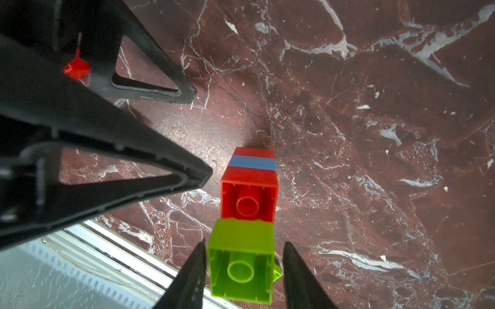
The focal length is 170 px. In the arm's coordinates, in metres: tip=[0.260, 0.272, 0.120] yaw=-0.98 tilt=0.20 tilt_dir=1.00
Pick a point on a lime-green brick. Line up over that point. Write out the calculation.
Lime-green brick: pixel (240, 257)
Going straight down, the gripper lands at: (244, 250)
Gap right in the image ≈ 0.000 m
Gap up in the image ≈ 0.005 m (as if seen from straight overhead; perspective puts the point's pixel below the landing spot)
Image right, in the arm's axes = (cos(yaw), sin(yaw)) = (cos(-0.98), sin(-0.98)) = (0.557, -0.830)
Image up, in the arm's axes = (-sin(yaw), cos(yaw)) = (0.830, 0.557)
Move = gap right × image right + gap up × image up = 0.000 × (0.557, -0.830) + 0.005 × (0.830, 0.557) = (0.004, 0.003) m
Target = tip + move = (0.260, 0.272) + (0.004, 0.003) = (0.264, 0.275) m
Length of the move = √(0.004² + 0.003²) = 0.005 m
Lined up before the move (within 0.02 m)? 0.005 < 0.02, so yes
